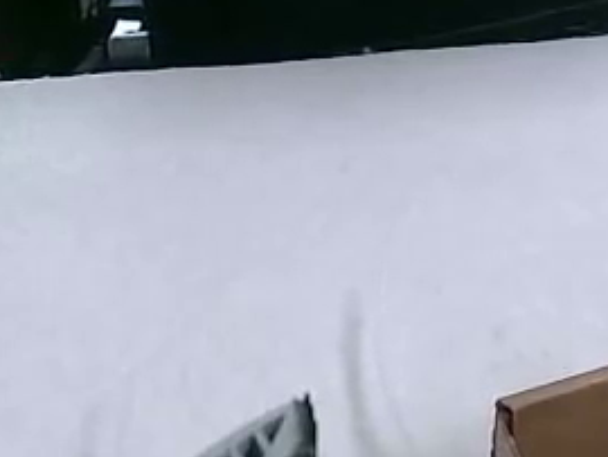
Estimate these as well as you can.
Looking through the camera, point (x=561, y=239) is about 38.0 cm away.
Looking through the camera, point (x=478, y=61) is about 47.8 cm away.
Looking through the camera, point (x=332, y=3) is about 64.4 cm away.
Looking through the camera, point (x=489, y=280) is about 36.8 cm away.
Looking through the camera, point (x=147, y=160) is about 44.4 cm away.
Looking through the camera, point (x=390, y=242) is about 38.9 cm away.
